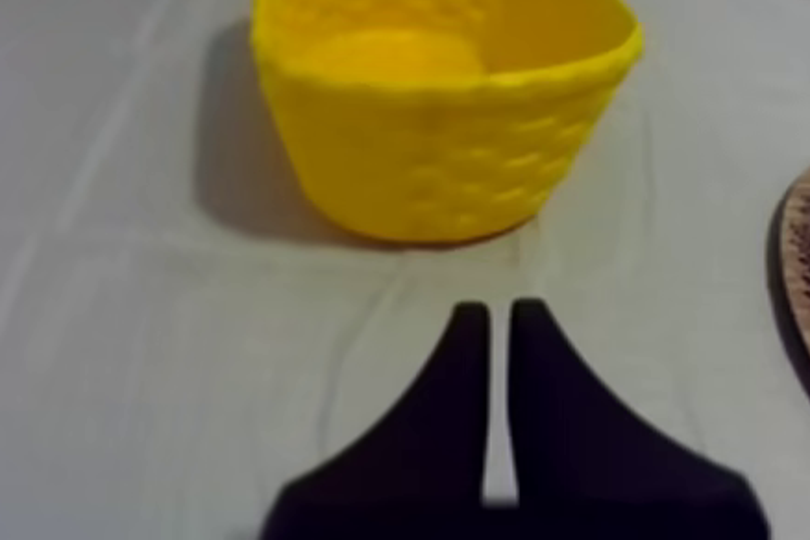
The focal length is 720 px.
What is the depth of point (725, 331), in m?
0.361
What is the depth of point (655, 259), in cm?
39.7
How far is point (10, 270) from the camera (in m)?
0.321
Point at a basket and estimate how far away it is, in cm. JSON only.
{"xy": [442, 141], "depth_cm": 31.5}
